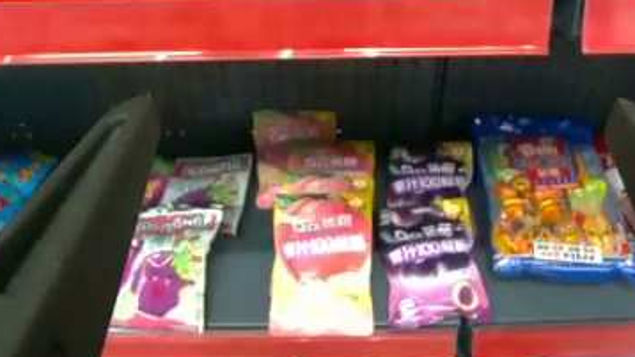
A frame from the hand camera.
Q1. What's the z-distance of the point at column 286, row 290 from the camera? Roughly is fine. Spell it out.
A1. Sixty-six centimetres.

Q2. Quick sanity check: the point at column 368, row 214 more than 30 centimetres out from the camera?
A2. Yes.

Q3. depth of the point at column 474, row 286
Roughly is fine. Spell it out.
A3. Sixty-four centimetres.

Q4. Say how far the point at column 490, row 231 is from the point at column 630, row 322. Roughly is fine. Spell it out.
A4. Eighteen centimetres.

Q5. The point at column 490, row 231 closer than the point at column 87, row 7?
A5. No.

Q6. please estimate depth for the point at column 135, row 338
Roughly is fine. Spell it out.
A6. Sixty-six centimetres.

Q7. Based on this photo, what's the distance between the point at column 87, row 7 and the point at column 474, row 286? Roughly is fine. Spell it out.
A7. Forty-eight centimetres.

